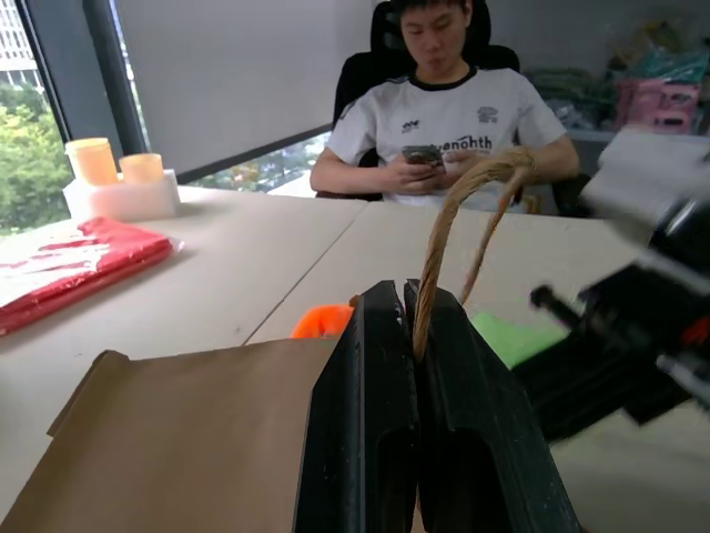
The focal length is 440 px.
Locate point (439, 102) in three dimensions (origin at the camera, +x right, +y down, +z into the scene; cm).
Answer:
(20.3, -39.9, 104.8)

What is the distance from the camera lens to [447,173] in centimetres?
95.0

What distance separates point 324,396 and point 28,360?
1.400ft

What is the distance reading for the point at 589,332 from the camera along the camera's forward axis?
0.172m

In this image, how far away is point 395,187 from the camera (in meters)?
1.002

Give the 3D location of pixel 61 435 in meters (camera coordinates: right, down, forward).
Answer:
(-0.125, 0.071, 0.186)

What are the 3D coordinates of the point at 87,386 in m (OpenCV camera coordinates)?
(-0.124, 0.054, 0.203)

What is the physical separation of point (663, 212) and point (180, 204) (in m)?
0.700

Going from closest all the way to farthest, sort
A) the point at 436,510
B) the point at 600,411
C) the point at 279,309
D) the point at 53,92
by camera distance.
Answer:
the point at 436,510 < the point at 600,411 < the point at 279,309 < the point at 53,92

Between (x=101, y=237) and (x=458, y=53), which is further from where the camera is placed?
(x=458, y=53)

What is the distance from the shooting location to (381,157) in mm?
1141

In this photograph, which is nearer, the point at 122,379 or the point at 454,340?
the point at 454,340

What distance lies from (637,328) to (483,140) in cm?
96.4

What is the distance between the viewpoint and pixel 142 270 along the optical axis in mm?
523

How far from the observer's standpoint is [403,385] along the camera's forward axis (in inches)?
2.46

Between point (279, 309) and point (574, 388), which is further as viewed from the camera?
point (279, 309)

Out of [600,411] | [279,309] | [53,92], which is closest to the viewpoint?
[600,411]

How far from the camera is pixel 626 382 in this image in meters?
0.160

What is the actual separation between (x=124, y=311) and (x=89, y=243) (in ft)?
0.479

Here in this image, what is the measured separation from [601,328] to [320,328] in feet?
0.684

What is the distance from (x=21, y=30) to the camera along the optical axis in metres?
0.889

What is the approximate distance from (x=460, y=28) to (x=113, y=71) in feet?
2.429

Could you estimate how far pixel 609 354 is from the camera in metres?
0.163
